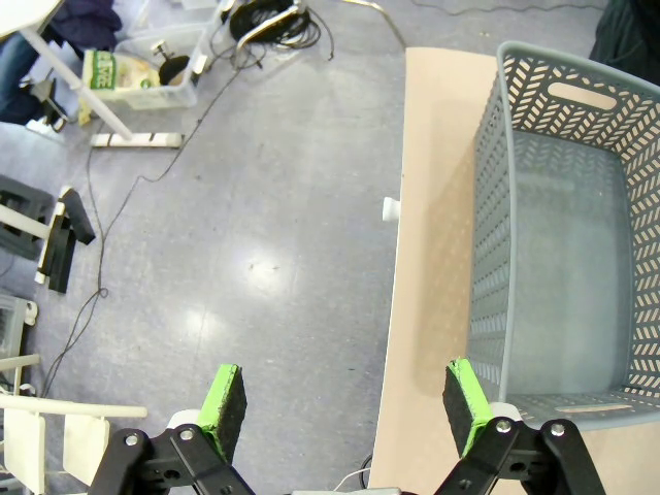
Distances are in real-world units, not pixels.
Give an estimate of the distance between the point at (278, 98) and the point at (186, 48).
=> About 57.3cm
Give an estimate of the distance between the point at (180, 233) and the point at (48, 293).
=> About 74.2cm
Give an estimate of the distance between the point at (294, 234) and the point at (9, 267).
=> About 150.8cm
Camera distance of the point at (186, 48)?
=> About 149.4cm
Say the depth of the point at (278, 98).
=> About 142.9cm
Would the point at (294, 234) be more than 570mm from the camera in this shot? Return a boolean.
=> True
